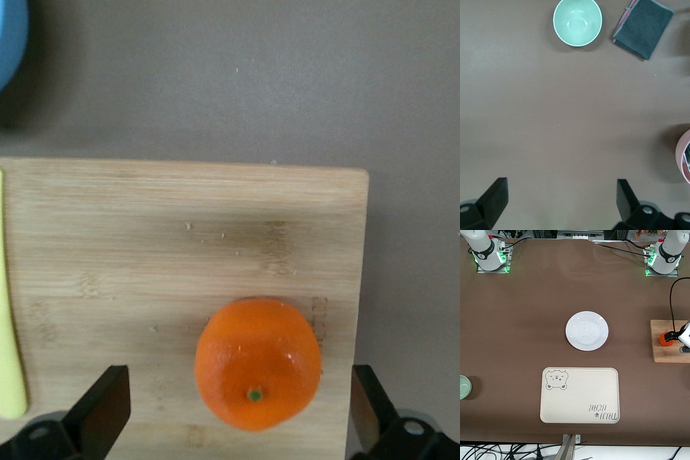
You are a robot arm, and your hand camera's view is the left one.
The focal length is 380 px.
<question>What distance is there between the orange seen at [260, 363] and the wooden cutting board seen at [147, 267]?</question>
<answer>0.099 m</answer>
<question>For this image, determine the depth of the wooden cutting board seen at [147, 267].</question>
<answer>0.244 m</answer>
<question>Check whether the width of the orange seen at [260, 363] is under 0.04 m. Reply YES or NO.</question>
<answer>NO</answer>
